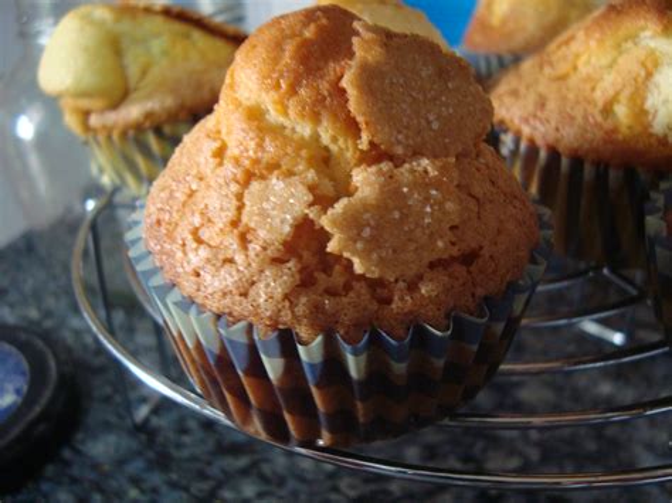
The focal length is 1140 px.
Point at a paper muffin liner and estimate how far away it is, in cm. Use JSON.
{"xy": [333, 364], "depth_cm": 20.0}
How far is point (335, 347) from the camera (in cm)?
19.7
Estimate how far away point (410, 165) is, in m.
0.199
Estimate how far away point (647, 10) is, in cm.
25.2
